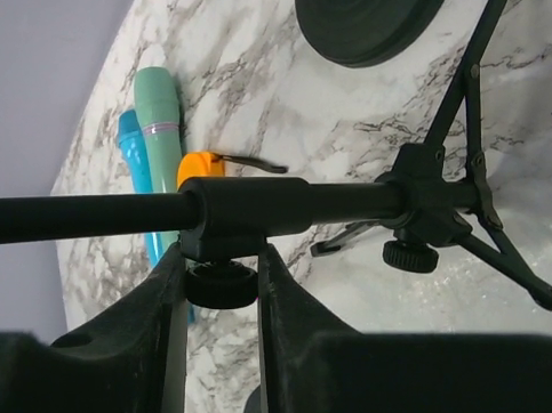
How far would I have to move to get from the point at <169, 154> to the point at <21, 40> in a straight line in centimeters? about 32.8 cm
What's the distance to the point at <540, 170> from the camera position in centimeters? about 20.2 cm
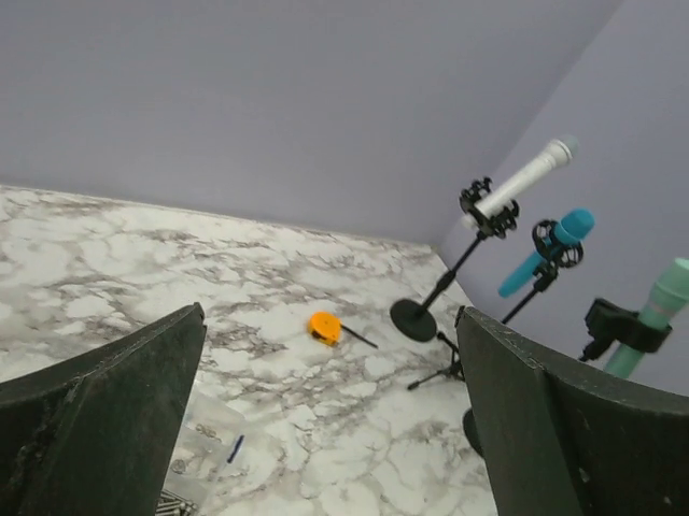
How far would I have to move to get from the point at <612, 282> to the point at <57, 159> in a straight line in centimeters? about 104.4 cm
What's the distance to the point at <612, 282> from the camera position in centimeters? about 84.6 cm
